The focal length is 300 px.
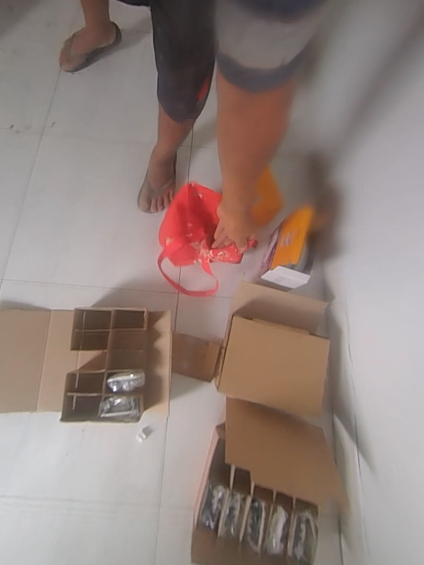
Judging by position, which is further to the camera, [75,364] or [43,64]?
[43,64]

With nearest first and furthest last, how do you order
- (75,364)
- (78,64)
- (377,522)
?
(377,522) < (75,364) < (78,64)

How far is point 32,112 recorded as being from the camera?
894mm

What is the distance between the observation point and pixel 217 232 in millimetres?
660

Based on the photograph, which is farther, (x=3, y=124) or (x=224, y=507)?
(x=3, y=124)

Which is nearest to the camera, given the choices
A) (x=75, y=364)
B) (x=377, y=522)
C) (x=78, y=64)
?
(x=377, y=522)

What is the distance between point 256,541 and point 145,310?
542 mm

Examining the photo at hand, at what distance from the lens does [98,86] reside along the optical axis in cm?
93.6

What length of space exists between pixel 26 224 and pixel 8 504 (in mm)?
687

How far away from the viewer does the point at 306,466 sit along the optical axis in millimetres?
688

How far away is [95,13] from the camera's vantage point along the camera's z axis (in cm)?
75.7

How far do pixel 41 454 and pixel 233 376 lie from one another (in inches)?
19.54

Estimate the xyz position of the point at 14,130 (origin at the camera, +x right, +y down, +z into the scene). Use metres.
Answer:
(-0.648, -0.505, 0.874)

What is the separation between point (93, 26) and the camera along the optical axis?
78.0 centimetres

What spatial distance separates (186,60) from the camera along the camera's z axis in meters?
0.449

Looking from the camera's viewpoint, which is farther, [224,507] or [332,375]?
[332,375]

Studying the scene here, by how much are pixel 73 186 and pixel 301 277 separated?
0.733m

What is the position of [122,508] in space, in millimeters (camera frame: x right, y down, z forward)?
(-212, 508, 761)

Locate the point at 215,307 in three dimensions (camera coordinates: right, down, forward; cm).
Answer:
(0.7, 6.1, 89.1)

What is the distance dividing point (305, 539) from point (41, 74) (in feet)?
4.910

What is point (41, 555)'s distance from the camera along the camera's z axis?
2.366ft

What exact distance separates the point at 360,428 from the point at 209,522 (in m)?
0.387

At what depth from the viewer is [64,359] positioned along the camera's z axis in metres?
0.802
